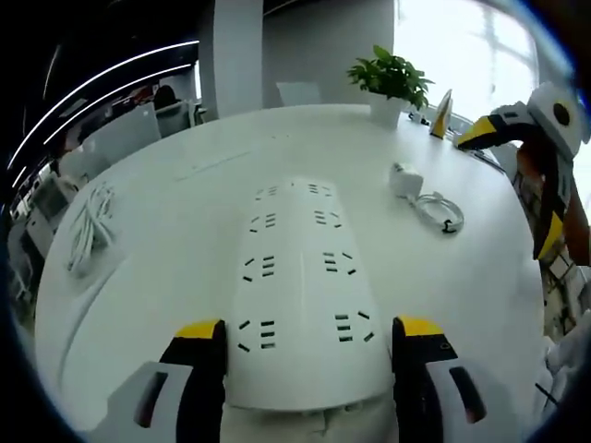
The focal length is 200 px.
**What's the distance from my viewpoint to the power strip @ <301, 286>?**
Approximately 0.110 m.

**What's the distance from my viewpoint to the spot at pixel <370, 81>?**
Approximately 0.590 m.

**What's the distance from my viewpoint to the spot at pixel <342, 89>?**
Approximately 2.034 m.

**What's the distance from my viewpoint to the spot at pixel <283, 374>?**
Approximately 0.071 m.

